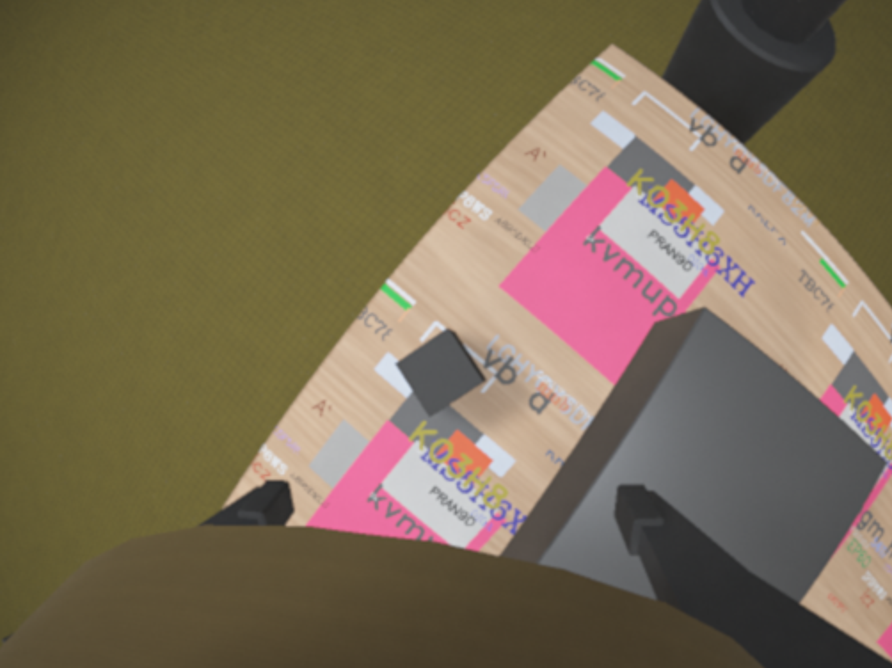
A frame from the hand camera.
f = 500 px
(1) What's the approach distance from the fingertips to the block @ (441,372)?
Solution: Approx. 116 millimetres
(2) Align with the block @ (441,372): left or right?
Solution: Left
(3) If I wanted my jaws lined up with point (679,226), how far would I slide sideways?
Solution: Right by 105 millimetres
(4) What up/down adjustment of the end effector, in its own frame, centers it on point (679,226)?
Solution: Up by 68 millimetres
